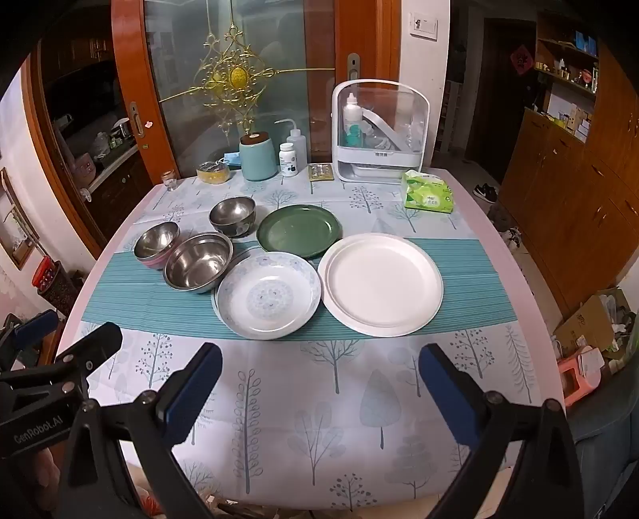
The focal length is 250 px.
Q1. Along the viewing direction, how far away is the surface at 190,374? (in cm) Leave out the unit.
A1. 7.7

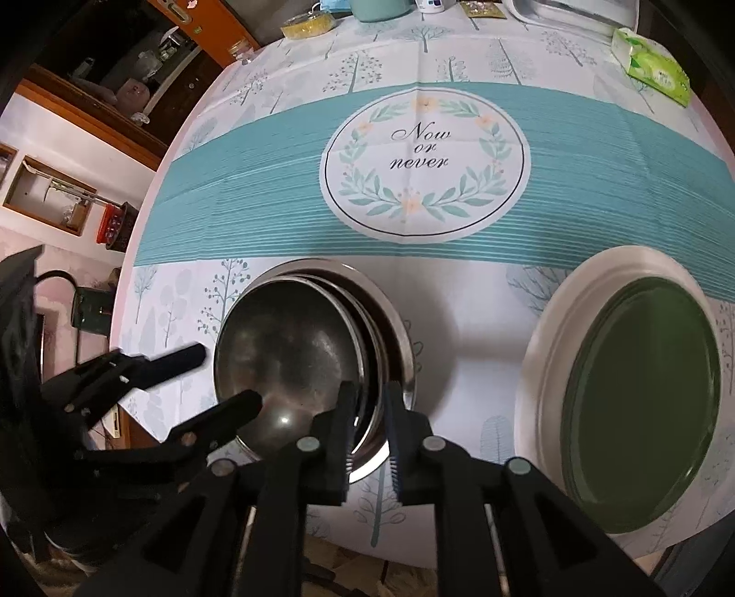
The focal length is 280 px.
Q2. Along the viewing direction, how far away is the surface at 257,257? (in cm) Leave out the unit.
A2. 26.0

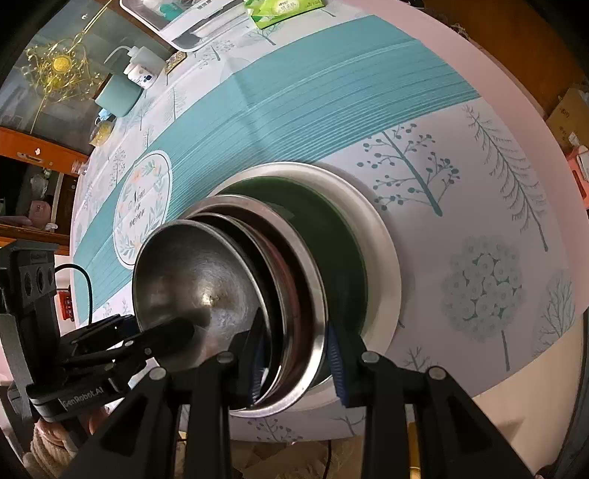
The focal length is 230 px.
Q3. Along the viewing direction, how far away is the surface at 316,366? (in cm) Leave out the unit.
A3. 10.2

